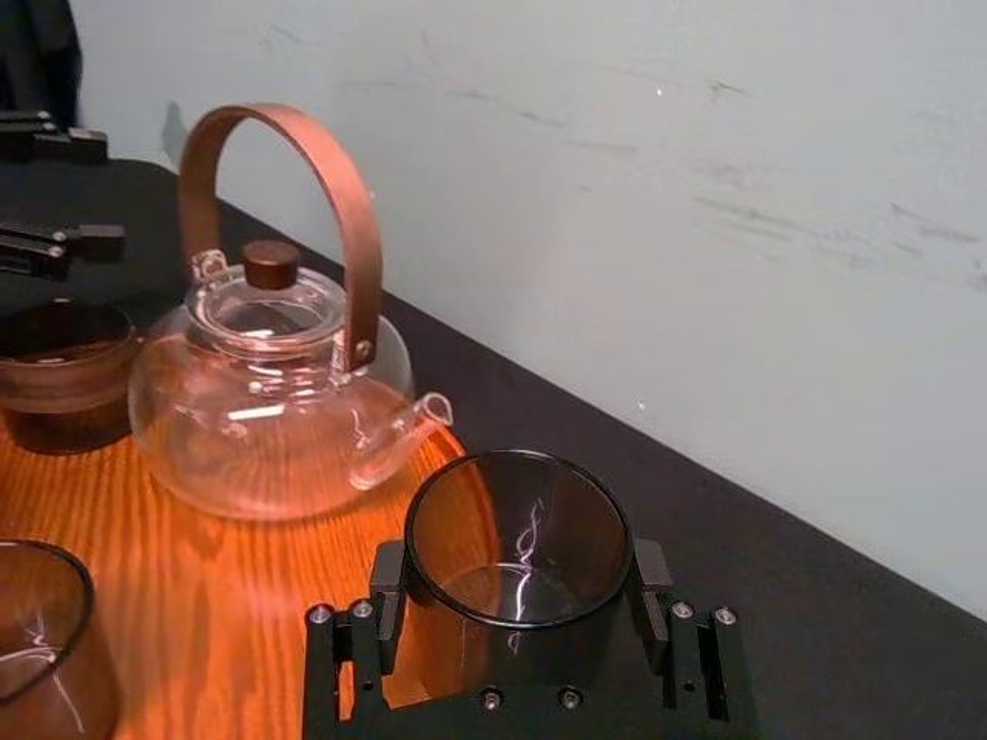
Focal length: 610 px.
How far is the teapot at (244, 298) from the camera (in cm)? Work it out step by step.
Actual span: about 18.8 cm
Edge pixels: (186, 147), (326, 511)
Span in pixels = sqrt((326 - 186)^2 + (511 - 147)^2) = 390 px
Distance = focal length * actual span / span in pixels = 610 * 18.8 / 390 = 29.4 cm
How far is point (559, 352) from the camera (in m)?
0.466
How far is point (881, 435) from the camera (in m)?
0.340
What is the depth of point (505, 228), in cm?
46.2
